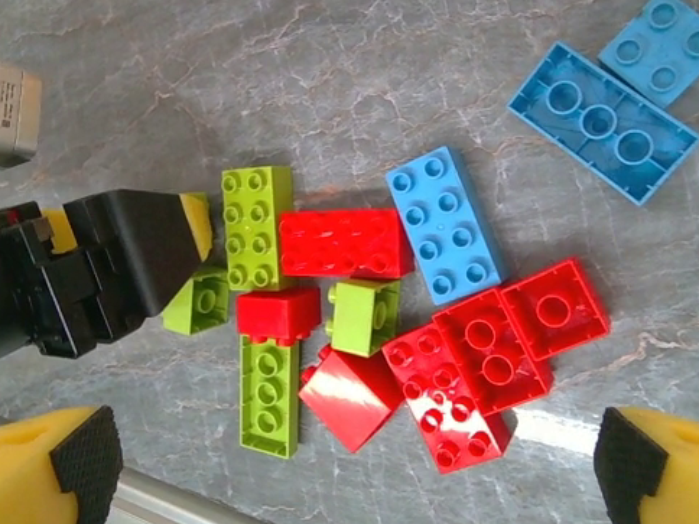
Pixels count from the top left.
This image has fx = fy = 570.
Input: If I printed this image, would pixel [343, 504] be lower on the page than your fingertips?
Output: Yes
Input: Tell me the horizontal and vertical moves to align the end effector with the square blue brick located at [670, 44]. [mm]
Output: Right 114 mm, up 41 mm
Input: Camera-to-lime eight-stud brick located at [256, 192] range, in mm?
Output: 288 mm
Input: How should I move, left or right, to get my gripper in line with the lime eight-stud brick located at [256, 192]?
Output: Left
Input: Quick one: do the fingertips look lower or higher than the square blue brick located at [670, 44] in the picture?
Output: Lower
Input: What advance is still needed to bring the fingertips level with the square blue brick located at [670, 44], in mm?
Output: 142 mm
